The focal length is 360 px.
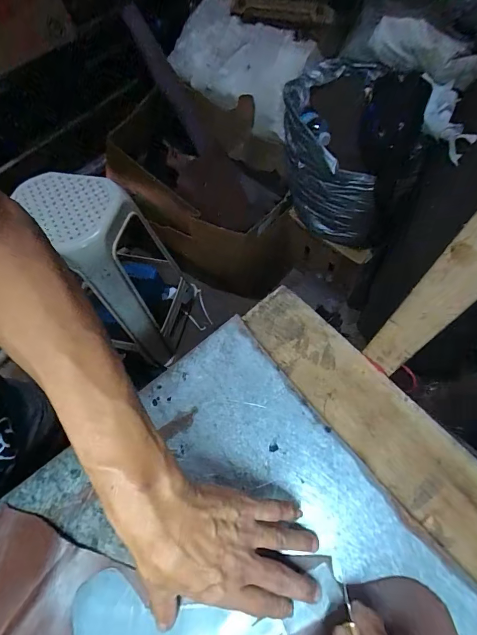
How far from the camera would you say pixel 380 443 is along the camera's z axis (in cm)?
36.1

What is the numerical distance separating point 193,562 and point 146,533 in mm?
41

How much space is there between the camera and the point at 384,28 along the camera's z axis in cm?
90.3

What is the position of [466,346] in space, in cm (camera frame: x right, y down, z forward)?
(75.1, 9.5, 117.7)

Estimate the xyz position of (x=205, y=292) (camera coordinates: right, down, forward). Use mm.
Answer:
(-139, -107, 1508)

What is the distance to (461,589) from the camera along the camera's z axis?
30.3 centimetres

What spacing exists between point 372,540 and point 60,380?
11.85 inches

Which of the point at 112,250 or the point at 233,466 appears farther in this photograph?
the point at 112,250

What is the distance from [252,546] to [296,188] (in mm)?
1110

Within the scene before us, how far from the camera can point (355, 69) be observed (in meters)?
1.06

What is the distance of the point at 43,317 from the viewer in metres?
0.24

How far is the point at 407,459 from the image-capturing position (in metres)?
0.35

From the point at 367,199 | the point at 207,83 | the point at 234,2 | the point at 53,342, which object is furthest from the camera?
the point at 207,83

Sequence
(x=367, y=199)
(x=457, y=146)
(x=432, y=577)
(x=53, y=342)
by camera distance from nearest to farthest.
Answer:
(x=53, y=342) → (x=432, y=577) → (x=457, y=146) → (x=367, y=199)

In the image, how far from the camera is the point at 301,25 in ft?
3.99

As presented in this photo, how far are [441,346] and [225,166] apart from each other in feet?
3.50

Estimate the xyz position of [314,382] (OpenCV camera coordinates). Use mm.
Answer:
(82, 71, 386)

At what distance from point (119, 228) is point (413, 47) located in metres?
0.89

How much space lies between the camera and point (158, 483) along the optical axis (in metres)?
0.24

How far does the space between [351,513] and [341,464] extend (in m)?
0.04

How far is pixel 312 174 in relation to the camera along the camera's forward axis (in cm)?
107.8

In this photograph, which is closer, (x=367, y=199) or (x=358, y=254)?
(x=367, y=199)
